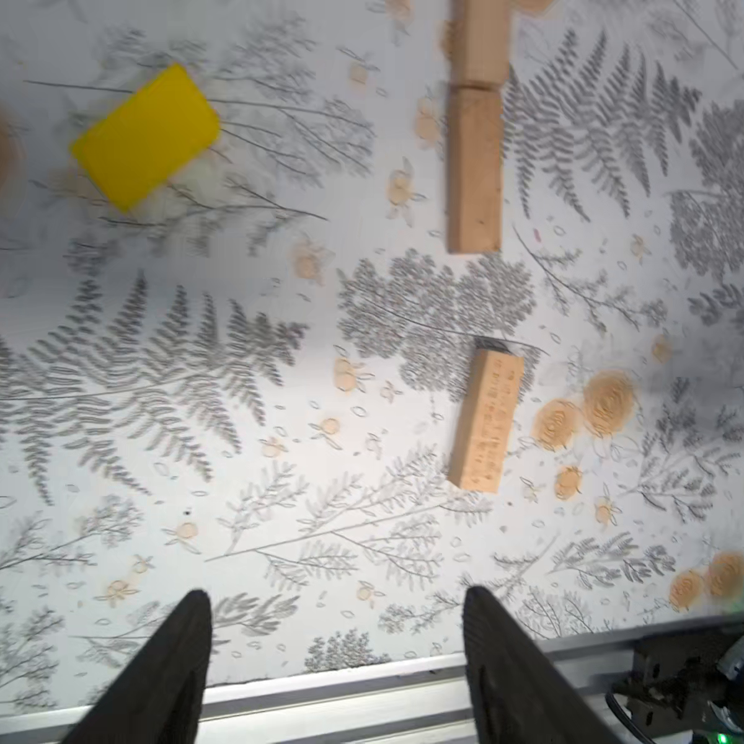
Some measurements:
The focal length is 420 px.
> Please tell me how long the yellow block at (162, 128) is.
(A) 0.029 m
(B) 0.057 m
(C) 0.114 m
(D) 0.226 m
(B)
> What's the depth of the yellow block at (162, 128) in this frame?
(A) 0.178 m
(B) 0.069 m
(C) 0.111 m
(A)
